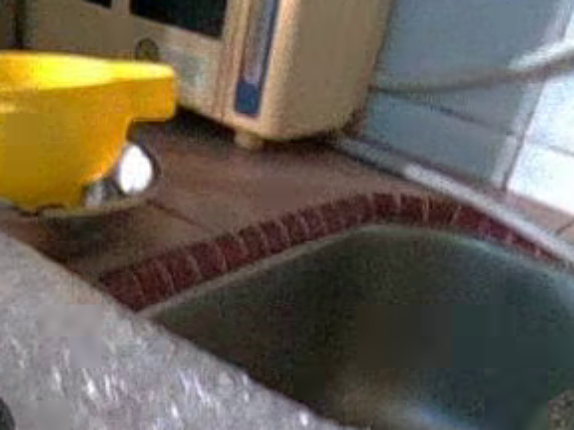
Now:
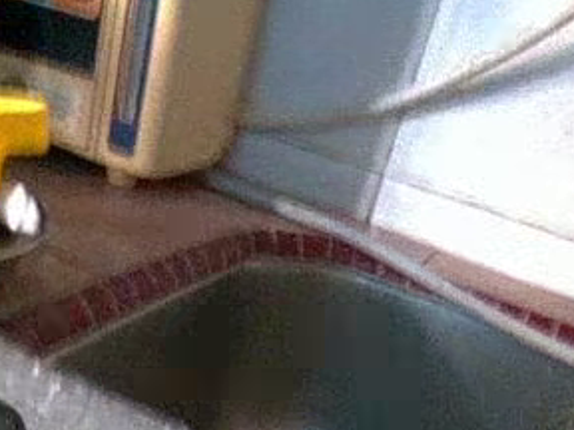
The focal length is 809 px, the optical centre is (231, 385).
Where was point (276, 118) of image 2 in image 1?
[410, 79]
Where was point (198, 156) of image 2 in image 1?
[326, 118]
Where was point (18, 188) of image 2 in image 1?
[133, 149]
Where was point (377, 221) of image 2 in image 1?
[513, 187]
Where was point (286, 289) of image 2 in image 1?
[408, 255]
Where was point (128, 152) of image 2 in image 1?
[254, 114]
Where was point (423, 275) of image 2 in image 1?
[555, 244]
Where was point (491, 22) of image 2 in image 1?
out of view
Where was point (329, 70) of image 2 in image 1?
[471, 28]
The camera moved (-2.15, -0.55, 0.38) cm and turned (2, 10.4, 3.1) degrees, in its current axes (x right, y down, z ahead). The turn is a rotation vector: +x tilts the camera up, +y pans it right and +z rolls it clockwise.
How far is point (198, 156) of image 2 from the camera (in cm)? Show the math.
Match in image 1: (326, 118)
Lens distortion: small
Without the rotation = (326, 118) rotated by (-2, -10.4, -3.1) degrees = (165, 149)
Parallax in x = 165 - 198 = -33 px
Pixels from centre = 165 - 231 = -66 px
Depth = (focal length · move right - pixels from centre · move ahead) / parallax = (809 · (-2.15) - (-66) · 0.38) / (-33) = (-1739.35 - (-25.08)) / (-33) = -1714.27 / (-33) = 51.9 cm
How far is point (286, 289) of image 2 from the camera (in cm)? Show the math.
Match in image 1: (408, 255)
Lens distortion: small
Without the rotation = (408, 255) rotated by (-2, -10.4, -3.1) degrees = (252, 281)
Parallax in x = 252 - 286 = -34 px
Pixels from centre = 252 - 231 = 21 px
Depth = (focal length · move right - pixels from centre · move ahead) / parallax = (809 · (-2.15) - 21 · 0.38) / (-34) = (-1739.35 - 7.98) / (-34) = -1747.33 / (-34) = 51.4 cm
